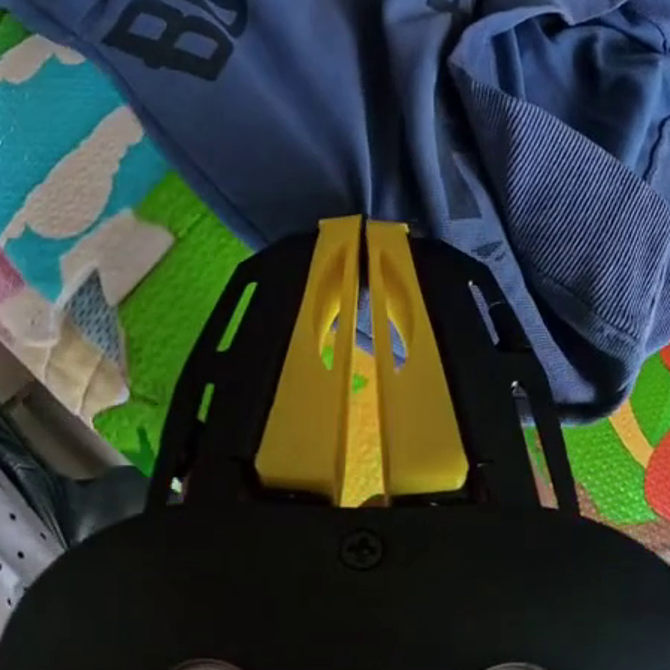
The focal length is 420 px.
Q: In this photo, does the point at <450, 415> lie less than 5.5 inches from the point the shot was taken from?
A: Yes
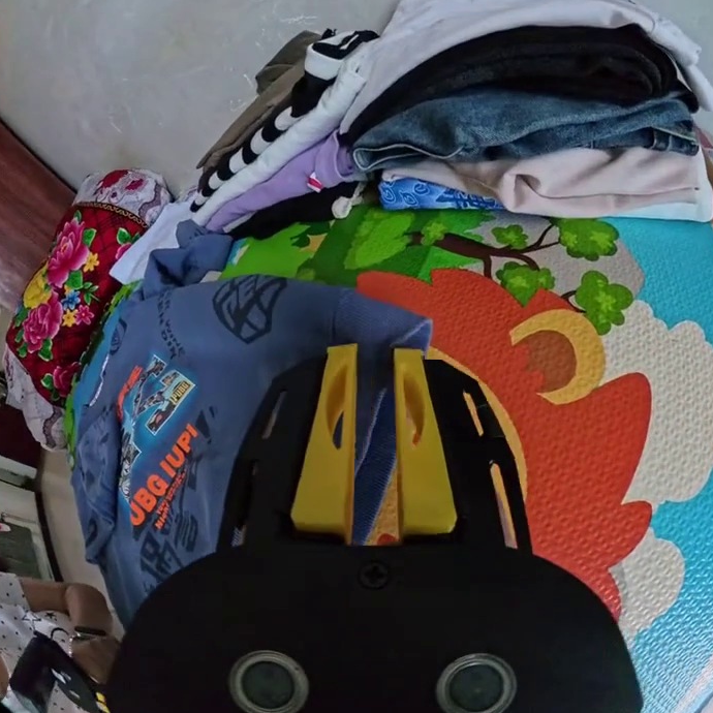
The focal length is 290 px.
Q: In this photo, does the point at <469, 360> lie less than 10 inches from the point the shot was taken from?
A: Yes
